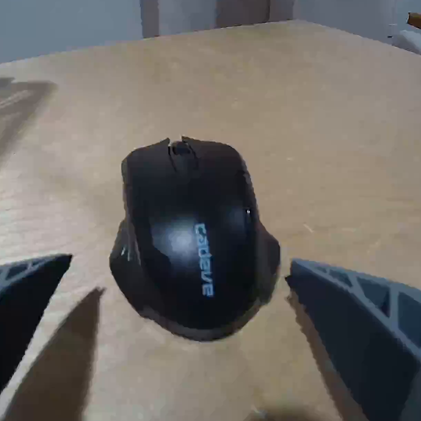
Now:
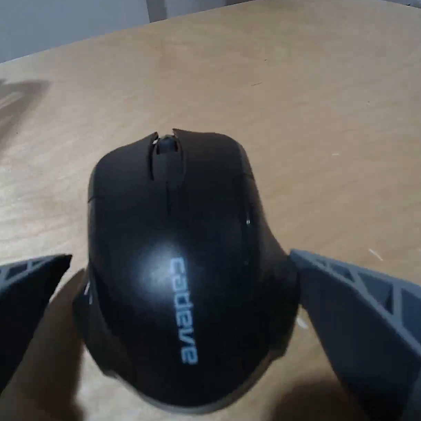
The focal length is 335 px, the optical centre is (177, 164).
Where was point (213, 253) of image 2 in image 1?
moved
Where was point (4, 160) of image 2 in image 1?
[19, 148]
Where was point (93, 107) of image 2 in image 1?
[97, 109]
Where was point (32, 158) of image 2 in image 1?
[45, 148]
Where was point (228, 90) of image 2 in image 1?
[215, 104]
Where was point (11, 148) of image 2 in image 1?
[25, 138]
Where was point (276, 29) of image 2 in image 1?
[260, 54]
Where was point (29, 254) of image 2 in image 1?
[48, 221]
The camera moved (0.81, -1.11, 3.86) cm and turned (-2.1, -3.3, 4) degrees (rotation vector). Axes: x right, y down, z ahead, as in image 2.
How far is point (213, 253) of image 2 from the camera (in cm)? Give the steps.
Match in image 1: it moved, so can't triangulate
Depth by eye ≈ 8.3 cm
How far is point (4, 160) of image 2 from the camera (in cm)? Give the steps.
Match in image 1: (19, 148)
Lens distortion: too large to triangulate
Depth by eye ≈ 20.8 cm
